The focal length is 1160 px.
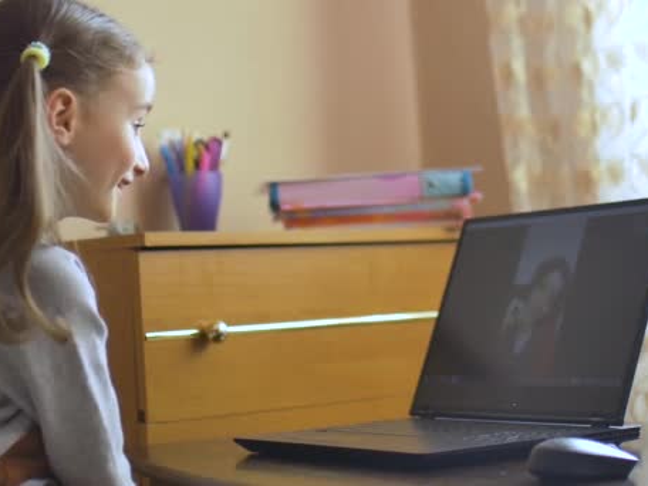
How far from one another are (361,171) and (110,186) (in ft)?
4.02

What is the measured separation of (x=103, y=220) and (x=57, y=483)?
0.30 meters

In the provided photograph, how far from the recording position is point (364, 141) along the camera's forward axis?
2.38 m

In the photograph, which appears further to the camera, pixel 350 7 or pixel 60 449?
pixel 350 7

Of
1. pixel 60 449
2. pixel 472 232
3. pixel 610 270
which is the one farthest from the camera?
pixel 472 232

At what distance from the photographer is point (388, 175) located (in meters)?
1.91

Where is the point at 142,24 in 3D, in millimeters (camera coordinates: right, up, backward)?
(-326, 393, -2073)

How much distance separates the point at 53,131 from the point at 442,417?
0.54m

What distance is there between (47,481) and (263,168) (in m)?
1.27

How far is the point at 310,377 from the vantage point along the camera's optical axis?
1719 millimetres

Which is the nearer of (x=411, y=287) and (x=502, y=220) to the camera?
(x=502, y=220)

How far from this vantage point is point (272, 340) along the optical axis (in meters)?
1.69

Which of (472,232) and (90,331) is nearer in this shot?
(90,331)

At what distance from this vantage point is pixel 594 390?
115cm

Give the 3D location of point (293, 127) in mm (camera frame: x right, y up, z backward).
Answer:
(-60, 227, -2271)

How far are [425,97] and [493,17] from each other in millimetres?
363

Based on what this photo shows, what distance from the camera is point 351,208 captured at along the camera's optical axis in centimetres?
191

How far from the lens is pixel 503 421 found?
1.23 meters

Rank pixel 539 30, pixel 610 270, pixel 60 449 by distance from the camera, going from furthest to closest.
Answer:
pixel 539 30 > pixel 610 270 > pixel 60 449

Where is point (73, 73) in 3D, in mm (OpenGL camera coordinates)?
(-244, 166, -1121)

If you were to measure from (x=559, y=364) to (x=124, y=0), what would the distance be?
118 cm

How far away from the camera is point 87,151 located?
1149mm

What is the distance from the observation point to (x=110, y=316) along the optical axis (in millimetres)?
1655
